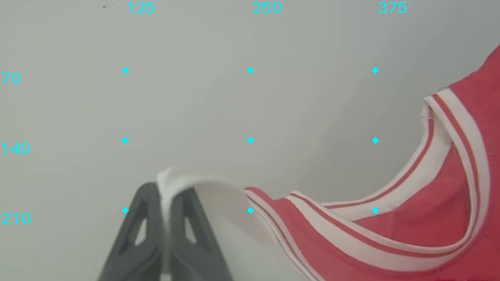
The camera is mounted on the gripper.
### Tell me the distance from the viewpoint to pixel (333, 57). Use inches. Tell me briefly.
Seen from the camera, pixel (333, 57) lies at a depth of 18.5 inches.

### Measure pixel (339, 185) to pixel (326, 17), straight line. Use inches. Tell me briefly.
The straight-line distance between pixel (339, 185) and pixel (326, 17) is 8.0 inches.

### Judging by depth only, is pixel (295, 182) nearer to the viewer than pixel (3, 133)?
No

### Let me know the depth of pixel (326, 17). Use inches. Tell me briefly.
Relative to the camera, pixel (326, 17) sits at a depth of 17.9 inches.

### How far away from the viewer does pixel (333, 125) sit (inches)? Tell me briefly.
Measured from the camera, pixel (333, 125) is 19.3 inches away.

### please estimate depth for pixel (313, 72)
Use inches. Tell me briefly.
Pixel (313, 72) appears at a camera distance of 18.3 inches.

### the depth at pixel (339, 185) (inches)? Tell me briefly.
The estimated depth of pixel (339, 185) from the camera is 20.3 inches.

